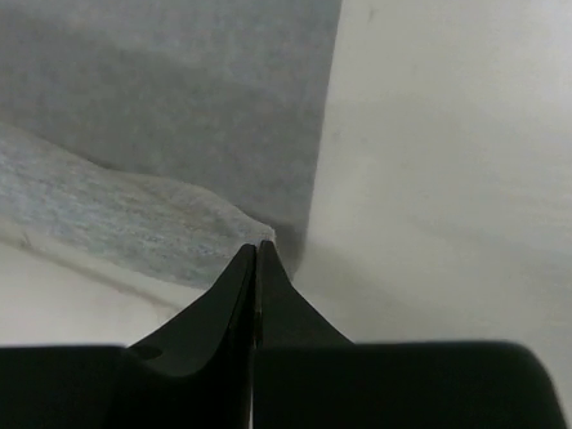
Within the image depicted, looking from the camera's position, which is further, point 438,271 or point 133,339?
point 133,339

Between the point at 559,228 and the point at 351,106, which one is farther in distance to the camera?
the point at 351,106

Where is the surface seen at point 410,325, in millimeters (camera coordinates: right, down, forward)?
(60, 54, 251)

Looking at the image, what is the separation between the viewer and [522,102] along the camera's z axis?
21.7 centimetres

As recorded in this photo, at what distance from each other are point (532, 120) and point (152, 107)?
0.211 meters

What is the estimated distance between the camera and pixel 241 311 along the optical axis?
0.096 m

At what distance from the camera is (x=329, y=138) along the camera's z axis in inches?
10.18

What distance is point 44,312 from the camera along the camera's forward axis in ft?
1.195

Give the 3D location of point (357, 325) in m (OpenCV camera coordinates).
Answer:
(0.037, 0.057, 0.264)

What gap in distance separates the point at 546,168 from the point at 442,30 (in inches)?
3.01

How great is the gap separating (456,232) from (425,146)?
0.139 ft

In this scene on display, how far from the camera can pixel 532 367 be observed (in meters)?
0.034

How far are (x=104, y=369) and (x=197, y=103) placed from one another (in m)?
0.272

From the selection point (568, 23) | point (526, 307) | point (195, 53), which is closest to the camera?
point (568, 23)

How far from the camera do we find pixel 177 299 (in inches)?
12.37

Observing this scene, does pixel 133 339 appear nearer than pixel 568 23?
No

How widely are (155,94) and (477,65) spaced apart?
0.185 m

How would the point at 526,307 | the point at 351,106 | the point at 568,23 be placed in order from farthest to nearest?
the point at 351,106
the point at 526,307
the point at 568,23

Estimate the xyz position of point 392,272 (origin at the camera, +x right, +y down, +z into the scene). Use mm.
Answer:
(52, 28, 252)

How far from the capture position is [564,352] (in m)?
0.222

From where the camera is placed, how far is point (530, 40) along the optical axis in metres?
0.213

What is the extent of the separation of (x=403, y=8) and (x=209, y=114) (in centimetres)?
12.1

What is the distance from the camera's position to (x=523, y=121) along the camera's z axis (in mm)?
218
